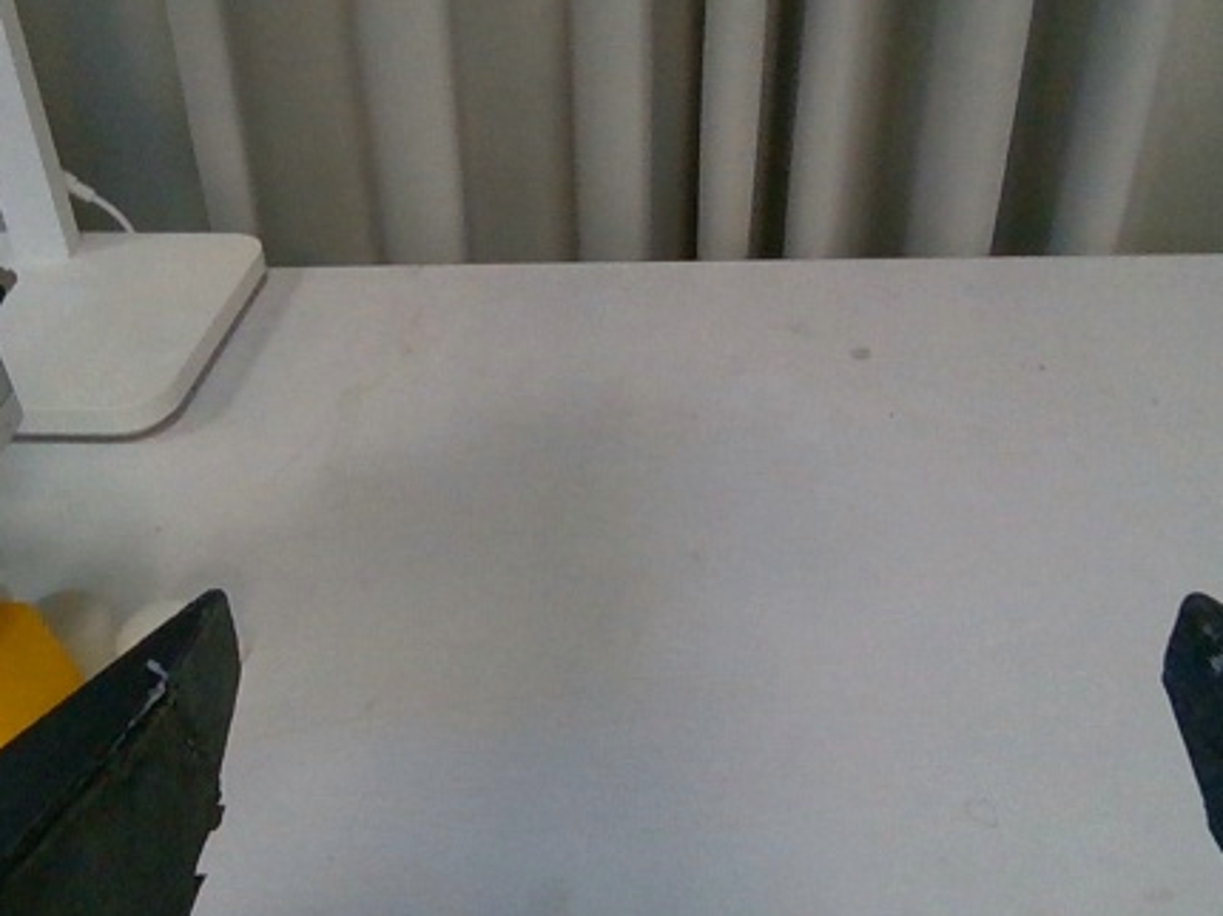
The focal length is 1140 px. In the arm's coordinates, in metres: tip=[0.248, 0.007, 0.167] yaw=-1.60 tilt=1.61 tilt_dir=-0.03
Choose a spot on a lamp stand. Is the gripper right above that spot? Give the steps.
Lamp stand: at (132, 337)
Where the gripper would land: below the image
Offset right in the image ≈ -0.200 m
Offset up in the image ≈ 0.341 m
Image right, in the arm's axes = (cos(yaw), sin(yaw)) = (cos(-1.60), sin(-1.60)) = (-0.029, -1.000)
Image up, in the arm's axes = (-sin(yaw), cos(yaw)) = (1.000, -0.029)
Move = offset right × image right + offset up × image up = -0.200 × (-0.029, -1.000) + 0.341 × (1.000, -0.029) = (0.347, 0.190) m
New position = tip + move = (0.248, 0.007) + (0.347, 0.190) = (0.595, 0.197) m
Distance to move = √(0.347² + 0.190²) = 0.396 m
Lined up (within 0.02 m)? 0.396 ≥ 0.02, so no
